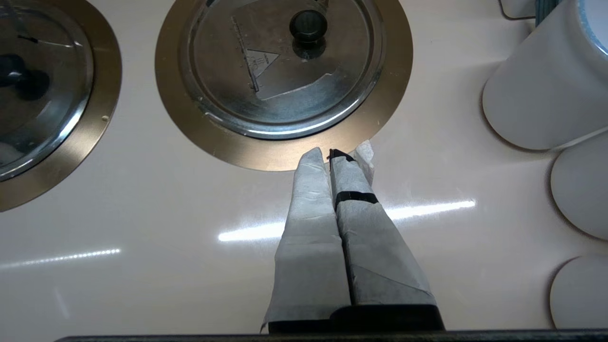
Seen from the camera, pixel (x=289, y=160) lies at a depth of 0.33 meters.
